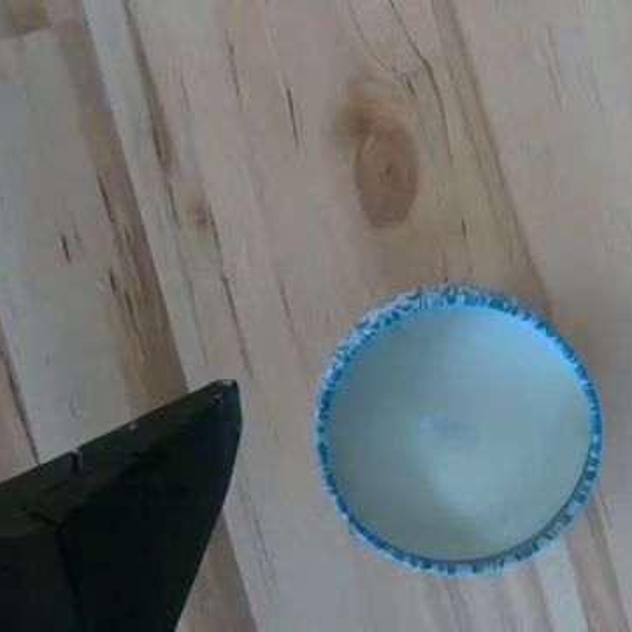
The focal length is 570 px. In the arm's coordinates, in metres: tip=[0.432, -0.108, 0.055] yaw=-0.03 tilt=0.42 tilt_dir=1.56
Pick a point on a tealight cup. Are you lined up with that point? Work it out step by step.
Tealight cup: pixel (457, 427)
Where the gripper would land: (442, 413)
Offset right in the picture ~ 0.004 m
Offset up in the picture ~ -0.003 m
Picture right, in the arm's axes = (cos(yaw), sin(yaw)) = (cos(-0.03), sin(-0.03)) = (1.000, -0.030)
Picture up, in the arm's axes = (-sin(yaw), cos(yaw)) = (0.030, 1.000)
Move = offset right * picture right + offset up * picture up = 0.004 * (1.000, -0.030) + (-0.003) * (0.030, 1.000) = (0.004, -0.003) m
Goal = tip + move = (0.432, -0.108) + (0.004, -0.003) = (0.436, -0.111) m
Distance to move = sqrt(0.004**2 + (-0.003)**2) = 0.005 m
Lined up (within 0.02 m)? 0.005 < 0.02, so yes
